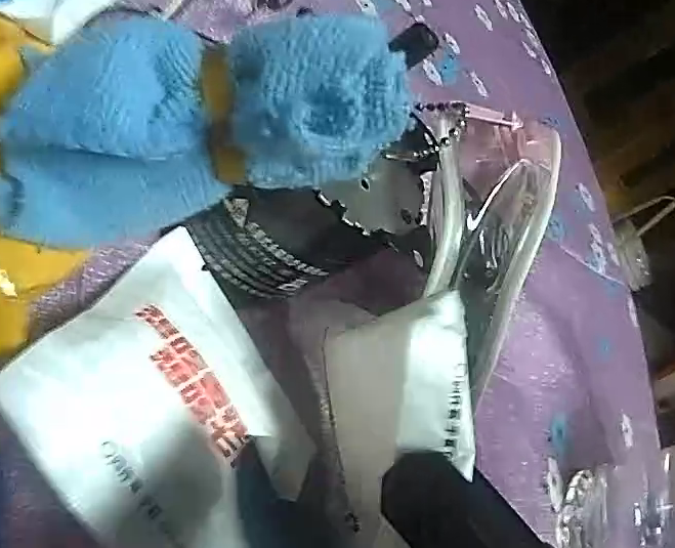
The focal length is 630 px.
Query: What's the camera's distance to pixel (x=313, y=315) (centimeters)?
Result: 20.2 centimetres
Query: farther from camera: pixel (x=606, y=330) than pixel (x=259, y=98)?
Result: Yes
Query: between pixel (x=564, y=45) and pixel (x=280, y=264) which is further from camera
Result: Pixel (x=564, y=45)
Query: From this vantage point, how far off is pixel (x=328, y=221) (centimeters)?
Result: 14.6 centimetres
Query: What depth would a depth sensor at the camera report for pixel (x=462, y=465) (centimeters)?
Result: 14.0 centimetres
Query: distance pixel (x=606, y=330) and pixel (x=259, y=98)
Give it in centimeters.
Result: 41.1 centimetres
